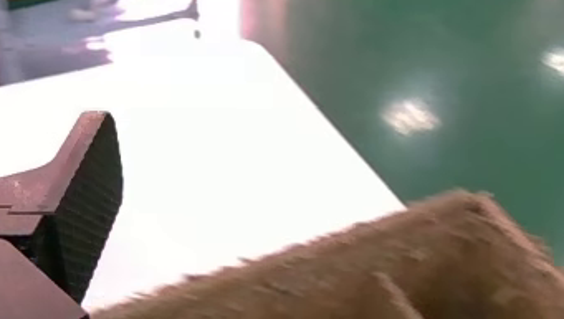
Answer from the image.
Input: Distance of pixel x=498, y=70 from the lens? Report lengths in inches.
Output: Somewhere near 96.7 in.
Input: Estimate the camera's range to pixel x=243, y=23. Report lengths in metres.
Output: About 2.668 m from the camera.
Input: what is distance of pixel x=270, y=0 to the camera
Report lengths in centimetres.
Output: Depth: 282.1 cm.
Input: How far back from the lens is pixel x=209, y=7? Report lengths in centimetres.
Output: The camera is 277.3 cm from pixel x=209, y=7.
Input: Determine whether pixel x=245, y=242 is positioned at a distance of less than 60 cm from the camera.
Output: nope
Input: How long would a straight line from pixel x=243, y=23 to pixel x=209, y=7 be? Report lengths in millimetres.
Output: My estimate is 195 mm.
